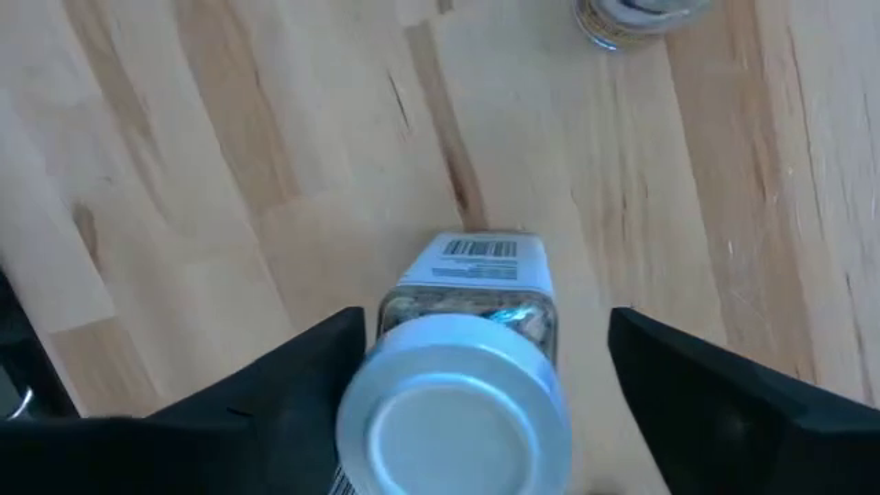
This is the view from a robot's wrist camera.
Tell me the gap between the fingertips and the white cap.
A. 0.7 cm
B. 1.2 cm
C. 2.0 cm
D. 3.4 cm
D
